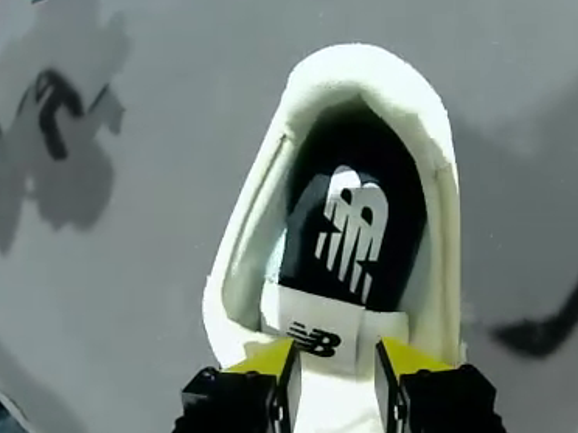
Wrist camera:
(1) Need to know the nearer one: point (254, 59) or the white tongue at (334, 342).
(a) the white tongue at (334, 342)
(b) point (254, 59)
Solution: a
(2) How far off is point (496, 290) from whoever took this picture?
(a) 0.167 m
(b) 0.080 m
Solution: a
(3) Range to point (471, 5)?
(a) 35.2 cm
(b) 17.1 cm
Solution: b
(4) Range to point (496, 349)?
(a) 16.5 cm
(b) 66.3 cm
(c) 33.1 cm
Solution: a
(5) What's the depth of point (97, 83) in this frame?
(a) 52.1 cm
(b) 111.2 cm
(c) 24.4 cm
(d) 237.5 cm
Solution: c
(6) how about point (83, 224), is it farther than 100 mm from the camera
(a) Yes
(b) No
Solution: a
